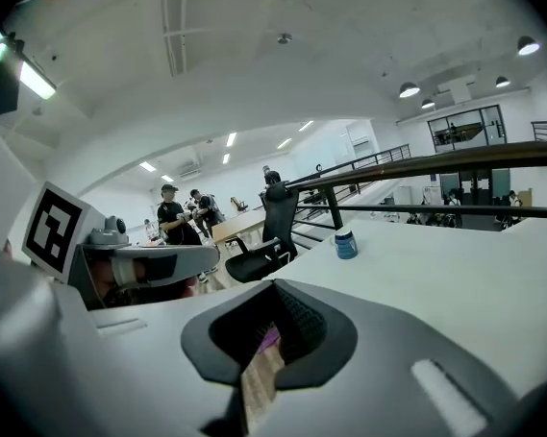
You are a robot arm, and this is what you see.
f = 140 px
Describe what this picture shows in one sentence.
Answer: A wide-angle view past a gripper shows a small blue container on a white surface beside a dark railing, with a black office chair and people in a bright, white-walled room behind.
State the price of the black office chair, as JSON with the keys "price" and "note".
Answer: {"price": null, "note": "The photo doesn't show what the chair cost, so I can't tell."}
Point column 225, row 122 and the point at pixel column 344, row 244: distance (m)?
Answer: ~2.46 m
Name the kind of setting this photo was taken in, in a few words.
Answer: A bright indoor workspace
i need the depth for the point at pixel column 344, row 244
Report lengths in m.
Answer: The camera is 0.46 m from the point at pixel column 344, row 244.
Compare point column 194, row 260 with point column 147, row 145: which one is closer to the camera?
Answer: Point column 194, row 260 is closer to the camera.
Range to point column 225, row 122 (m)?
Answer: It's 2.00 m away.
